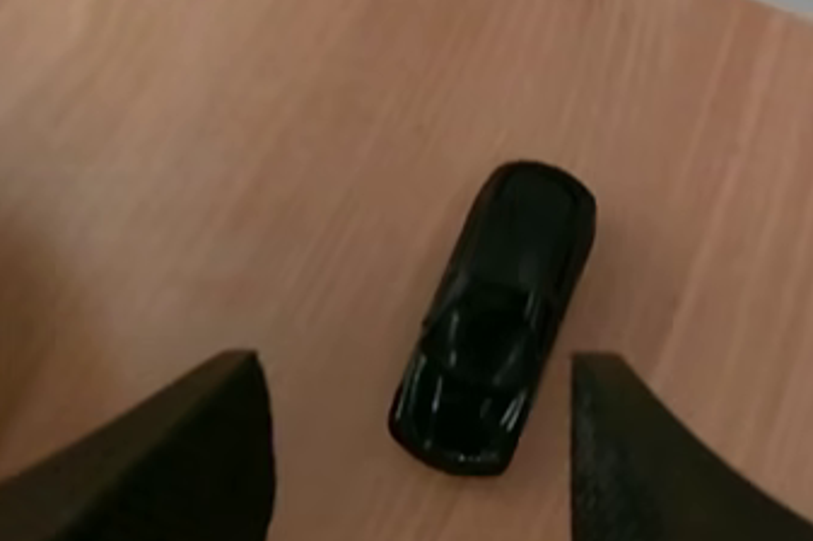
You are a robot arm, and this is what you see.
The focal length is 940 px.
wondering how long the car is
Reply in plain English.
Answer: Lengthwise, the car comes in at around 2.6 inches.
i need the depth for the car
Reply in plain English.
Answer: The image puts the car at a depth of 7.6 inches.
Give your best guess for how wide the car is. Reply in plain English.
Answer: The car is roughly 1.0 inches across.
